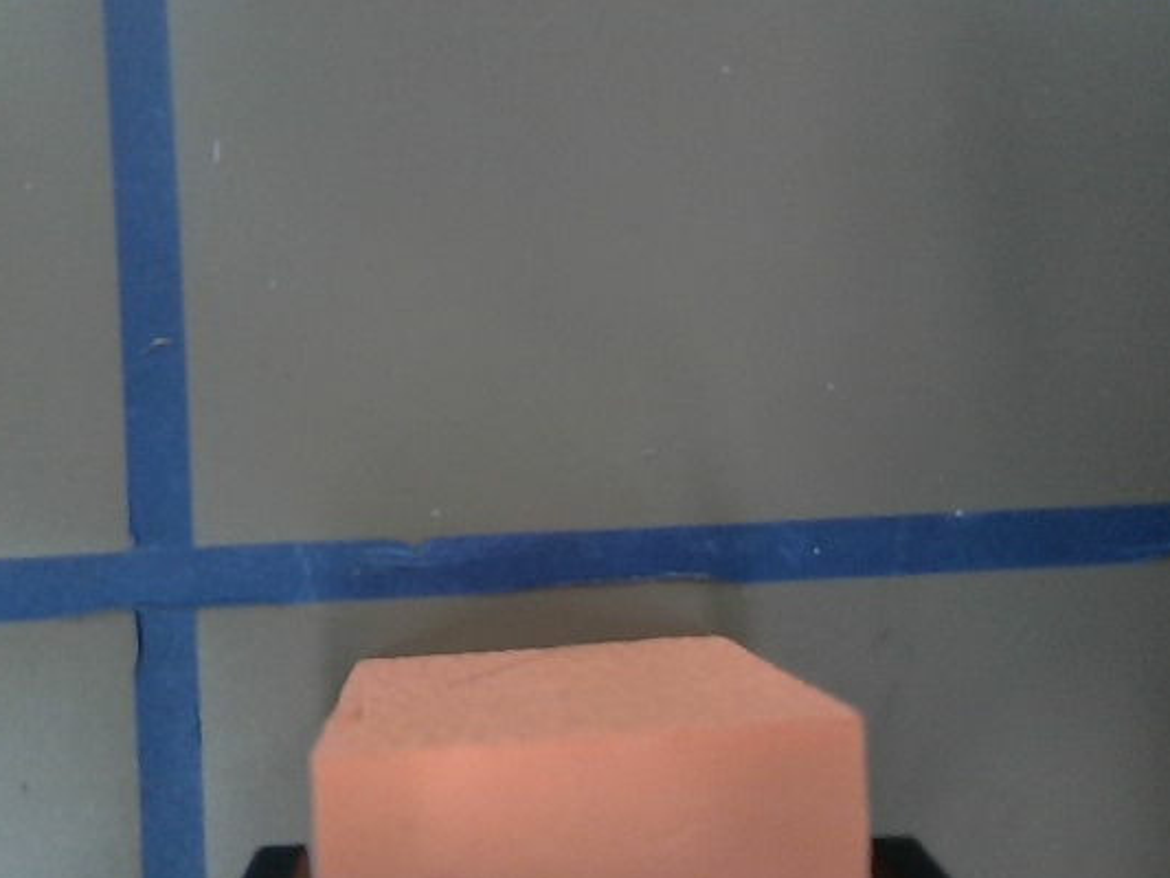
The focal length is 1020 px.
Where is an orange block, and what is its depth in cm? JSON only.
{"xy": [600, 835], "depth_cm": 11.1}
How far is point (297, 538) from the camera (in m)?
0.166
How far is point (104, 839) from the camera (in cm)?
16.5
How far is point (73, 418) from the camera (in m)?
0.164
